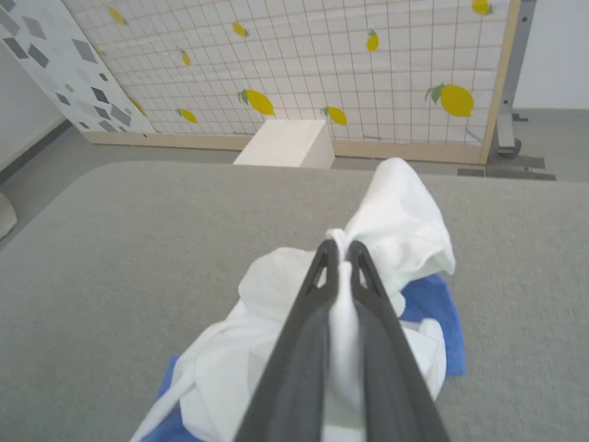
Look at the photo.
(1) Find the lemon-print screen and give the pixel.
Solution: 337,61
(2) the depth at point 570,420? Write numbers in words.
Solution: Eighteen centimetres.
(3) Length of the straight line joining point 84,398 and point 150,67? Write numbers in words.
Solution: One hundred three centimetres.
